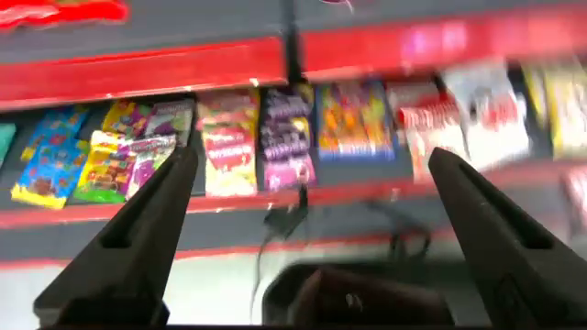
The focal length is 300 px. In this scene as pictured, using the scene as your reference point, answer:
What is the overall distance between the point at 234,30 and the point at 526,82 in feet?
2.376

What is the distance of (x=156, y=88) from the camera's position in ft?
0.928

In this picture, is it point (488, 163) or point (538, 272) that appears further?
point (488, 163)

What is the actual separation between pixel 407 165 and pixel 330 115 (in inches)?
7.50

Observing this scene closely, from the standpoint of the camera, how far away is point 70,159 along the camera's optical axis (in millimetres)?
665

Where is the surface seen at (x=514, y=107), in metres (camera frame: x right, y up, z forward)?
(0.462, 0.130, 0.627)

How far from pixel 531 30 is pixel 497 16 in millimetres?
33

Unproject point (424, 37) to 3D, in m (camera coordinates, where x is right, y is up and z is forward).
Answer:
(0.110, 0.112, 0.253)

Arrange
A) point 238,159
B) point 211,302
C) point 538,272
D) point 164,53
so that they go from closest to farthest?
point 538,272
point 164,53
point 238,159
point 211,302

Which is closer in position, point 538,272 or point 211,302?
point 538,272

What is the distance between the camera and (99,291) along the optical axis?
6.6 centimetres

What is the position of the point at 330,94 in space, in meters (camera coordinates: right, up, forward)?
(0.081, 0.163, 0.656)

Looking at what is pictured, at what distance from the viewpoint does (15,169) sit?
0.692 m

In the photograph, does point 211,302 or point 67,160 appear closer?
point 67,160

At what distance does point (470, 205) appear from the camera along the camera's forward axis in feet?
0.327

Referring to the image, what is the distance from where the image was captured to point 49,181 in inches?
25.72

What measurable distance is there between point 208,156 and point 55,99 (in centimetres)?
35.1

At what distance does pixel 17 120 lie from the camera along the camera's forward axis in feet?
2.386

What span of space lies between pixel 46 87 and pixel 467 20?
0.384 metres

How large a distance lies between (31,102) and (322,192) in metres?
0.473

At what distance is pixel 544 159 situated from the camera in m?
0.629

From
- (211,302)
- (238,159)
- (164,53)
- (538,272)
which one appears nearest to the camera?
(538,272)

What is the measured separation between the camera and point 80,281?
0.222ft
